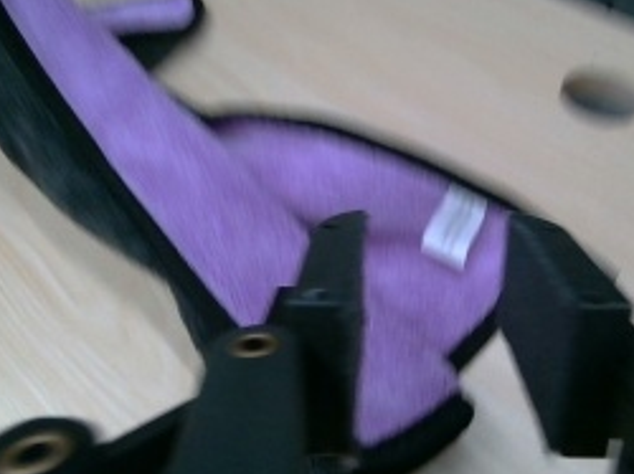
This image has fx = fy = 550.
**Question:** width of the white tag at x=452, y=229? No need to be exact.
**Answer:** Around 2 cm, I'd say.

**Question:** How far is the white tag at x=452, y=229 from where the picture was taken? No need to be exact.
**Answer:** Its depth is about 25 cm.

